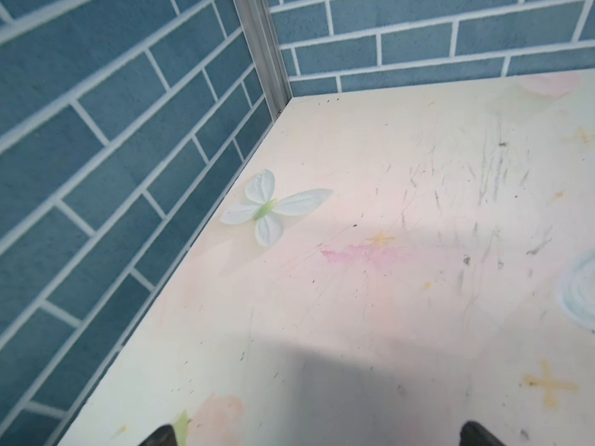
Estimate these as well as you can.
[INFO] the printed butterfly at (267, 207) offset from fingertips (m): left: 0.051, then up: 0.005, then forward: 0.221
